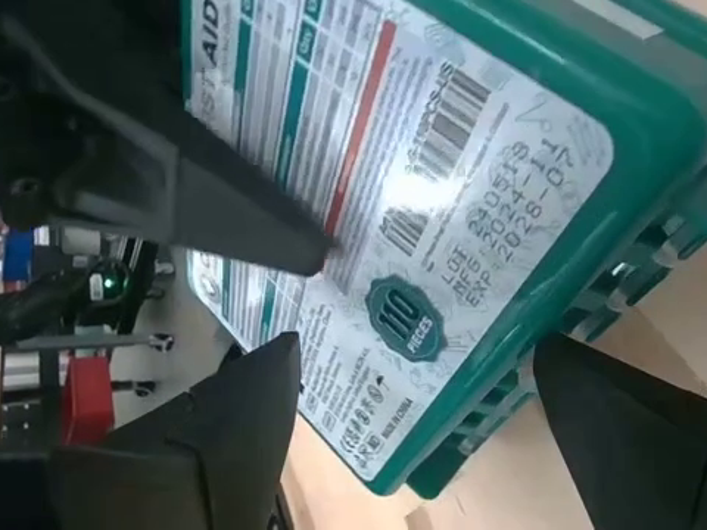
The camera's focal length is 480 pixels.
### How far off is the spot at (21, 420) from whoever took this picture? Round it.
around 109 in

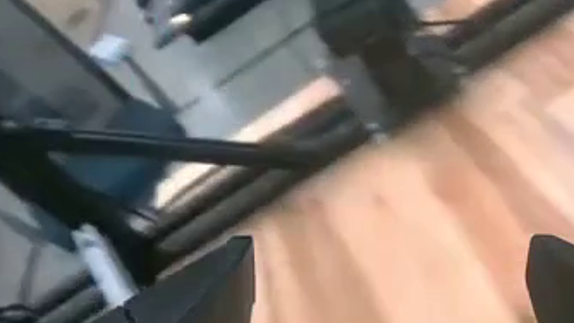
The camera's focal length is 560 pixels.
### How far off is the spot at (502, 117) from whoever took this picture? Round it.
around 21 in

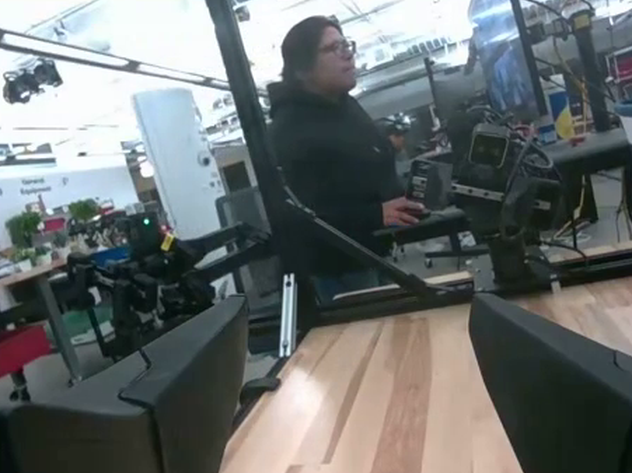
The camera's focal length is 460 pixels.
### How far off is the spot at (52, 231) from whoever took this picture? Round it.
around 134 in

